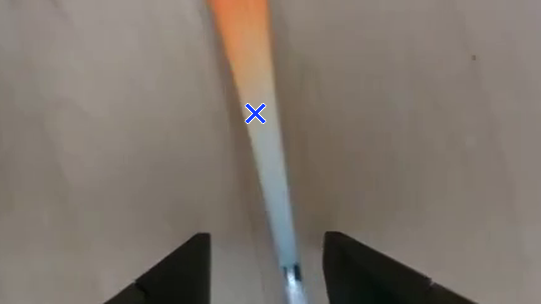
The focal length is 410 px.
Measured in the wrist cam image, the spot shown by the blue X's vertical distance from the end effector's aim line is 1.4 in up.
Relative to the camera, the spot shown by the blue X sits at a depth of 3.8 in.
